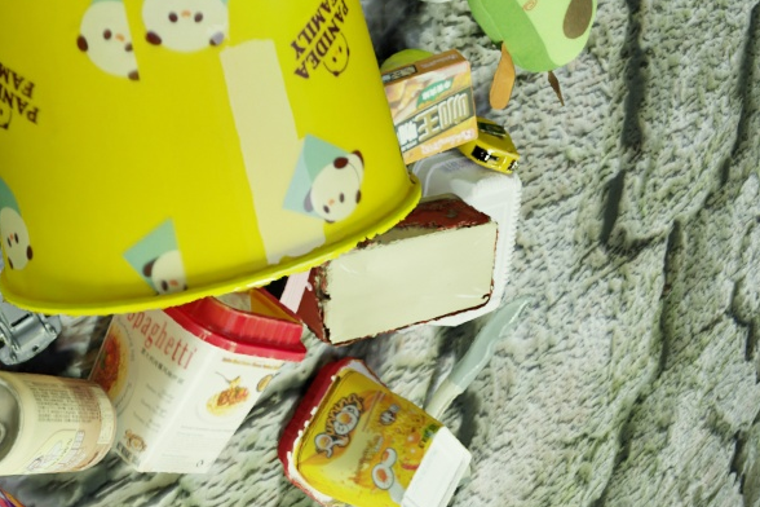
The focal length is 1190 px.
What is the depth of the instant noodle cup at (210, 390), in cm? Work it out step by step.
Endpoints: (97, 356), (306, 356)
Actual size ~ 14.1 cm
Size in pixels = 306 - 97 = 209 px
Distance = focal length * actual size / size in pixels = 1190 * 14.1 / 209 = 80.3 cm
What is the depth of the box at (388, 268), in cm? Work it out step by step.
Endpoints: (303, 294), (497, 242)
Actual size ~ 16.2 cm
Size in pixels = sqrt((497 - 303)**2 + (294 - 242)**2) = 201 px
Distance = focal length * actual size / size in pixels = 1190 * 16.2 / 201 = 95.9 cm
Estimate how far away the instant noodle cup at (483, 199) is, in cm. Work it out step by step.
Endpoints: (455, 151), (475, 319)
Actual size ~ 15.6 cm
Size in pixels = sqrt((475 - 455)**2 + (319 - 151)**2) = 169 px
Distance = focal length * actual size / size in pixels = 1190 * 15.6 / 169 = 109.8 cm
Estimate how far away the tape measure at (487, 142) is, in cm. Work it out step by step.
Endpoints: (466, 143), (511, 172)
Actual size ~ 4.9 cm
Size in pixels = sqrt((511 - 466)**2 + (172 - 143)**2) = 54 px
Distance = focal length * actual size / size in pixels = 1190 * 4.9 / 54 = 108.0 cm
